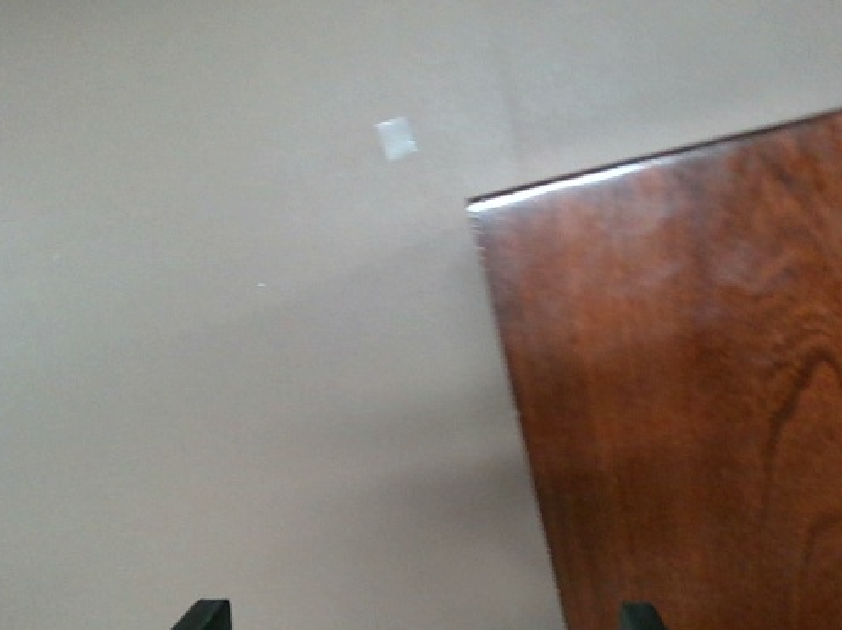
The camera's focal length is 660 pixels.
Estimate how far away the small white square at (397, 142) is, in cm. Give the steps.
Actual span ≈ 3.2 cm
Opposite edges: (390, 119), (403, 158)
Apparent span = √((403 - 390)² + (158 - 119)²) = 41 px
Depth = focal length · actual span / apparent span = 660 · 3.2 / 41 = 51.5 cm
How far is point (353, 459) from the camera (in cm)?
57.9
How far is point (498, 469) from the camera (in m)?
0.57
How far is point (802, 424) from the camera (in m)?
0.34
